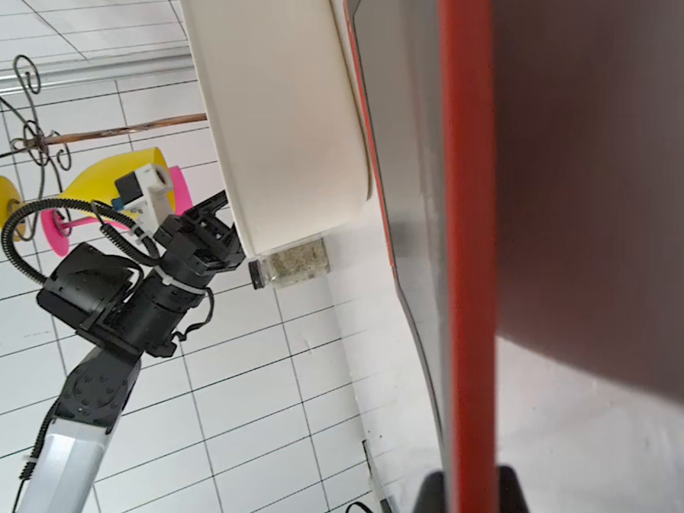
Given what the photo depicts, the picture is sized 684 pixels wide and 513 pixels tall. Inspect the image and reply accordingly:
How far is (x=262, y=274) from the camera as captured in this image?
0.839 m

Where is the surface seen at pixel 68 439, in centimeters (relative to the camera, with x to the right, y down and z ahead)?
(-26.8, 17.2, 64.3)

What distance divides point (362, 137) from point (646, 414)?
0.245 meters

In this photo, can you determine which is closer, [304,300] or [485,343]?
[485,343]

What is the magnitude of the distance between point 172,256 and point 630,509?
1.855ft

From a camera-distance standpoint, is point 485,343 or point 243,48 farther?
point 243,48

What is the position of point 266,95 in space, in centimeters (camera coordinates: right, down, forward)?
(-3.7, -8.2, 28.7)

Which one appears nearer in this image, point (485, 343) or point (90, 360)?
point (485, 343)

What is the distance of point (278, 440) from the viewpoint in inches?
40.37

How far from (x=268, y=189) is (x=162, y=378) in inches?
30.90

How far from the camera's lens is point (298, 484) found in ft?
3.373

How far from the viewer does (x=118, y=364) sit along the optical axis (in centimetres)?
64.6

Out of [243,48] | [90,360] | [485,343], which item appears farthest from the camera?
[90,360]

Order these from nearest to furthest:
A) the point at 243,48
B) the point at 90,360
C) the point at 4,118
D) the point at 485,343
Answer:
the point at 485,343, the point at 243,48, the point at 90,360, the point at 4,118

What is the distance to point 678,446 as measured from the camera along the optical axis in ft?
0.262

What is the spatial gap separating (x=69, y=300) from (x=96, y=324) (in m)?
0.035

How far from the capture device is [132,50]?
3.188 ft

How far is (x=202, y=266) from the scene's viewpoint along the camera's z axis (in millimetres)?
604

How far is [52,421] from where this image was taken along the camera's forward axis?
645 millimetres

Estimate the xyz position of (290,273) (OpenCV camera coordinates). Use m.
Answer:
(-0.067, 0.021, 0.837)

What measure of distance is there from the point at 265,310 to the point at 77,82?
485 millimetres

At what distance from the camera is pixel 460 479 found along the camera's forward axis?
61 mm

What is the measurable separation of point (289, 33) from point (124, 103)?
81.0cm
